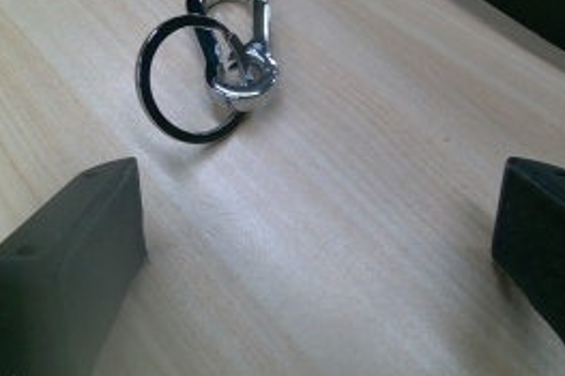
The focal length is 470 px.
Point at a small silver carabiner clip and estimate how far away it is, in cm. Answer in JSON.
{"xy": [243, 93], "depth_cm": 11.6}
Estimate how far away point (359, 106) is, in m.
0.123
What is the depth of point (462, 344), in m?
0.095
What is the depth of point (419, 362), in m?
0.093
